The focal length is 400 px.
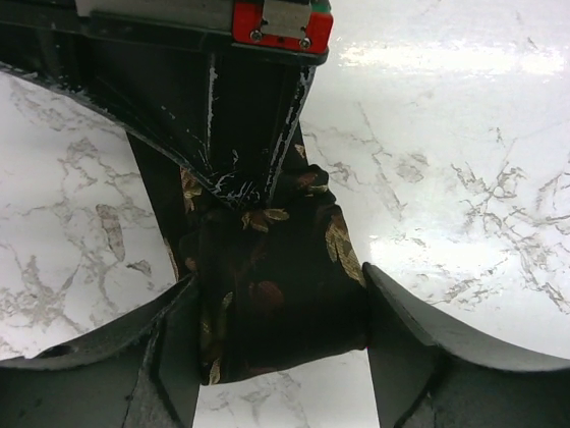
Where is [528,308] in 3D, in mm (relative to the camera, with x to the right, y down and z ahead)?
(111, 43, 178)

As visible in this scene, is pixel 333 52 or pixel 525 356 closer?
pixel 525 356

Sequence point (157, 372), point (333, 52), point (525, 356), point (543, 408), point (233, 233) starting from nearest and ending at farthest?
point (543, 408) < point (525, 356) < point (157, 372) < point (233, 233) < point (333, 52)

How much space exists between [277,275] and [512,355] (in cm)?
7.3

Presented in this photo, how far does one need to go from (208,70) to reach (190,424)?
0.337 feet

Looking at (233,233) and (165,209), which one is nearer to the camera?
(233,233)

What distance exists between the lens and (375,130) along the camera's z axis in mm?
169

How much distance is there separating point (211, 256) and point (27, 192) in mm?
105

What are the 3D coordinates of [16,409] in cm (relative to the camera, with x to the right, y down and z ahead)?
(-3.4, 2.4, 4.9)

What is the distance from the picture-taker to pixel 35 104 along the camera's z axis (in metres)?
0.173

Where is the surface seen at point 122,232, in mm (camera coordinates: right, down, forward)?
(-73, 9, 180)

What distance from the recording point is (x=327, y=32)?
81 mm

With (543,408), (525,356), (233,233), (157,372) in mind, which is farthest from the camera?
(233,233)

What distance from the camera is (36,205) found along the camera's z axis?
180 mm

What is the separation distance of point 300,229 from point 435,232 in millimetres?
72

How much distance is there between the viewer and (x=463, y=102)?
0.543 ft

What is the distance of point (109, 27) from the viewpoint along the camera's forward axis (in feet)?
0.251

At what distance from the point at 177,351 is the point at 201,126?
67 millimetres

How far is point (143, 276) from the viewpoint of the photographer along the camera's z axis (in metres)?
0.183

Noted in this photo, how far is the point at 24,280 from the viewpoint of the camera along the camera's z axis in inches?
7.33

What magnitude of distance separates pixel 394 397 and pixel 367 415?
0.311ft

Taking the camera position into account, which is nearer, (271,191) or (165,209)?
(271,191)

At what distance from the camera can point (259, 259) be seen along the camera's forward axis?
0.130 m
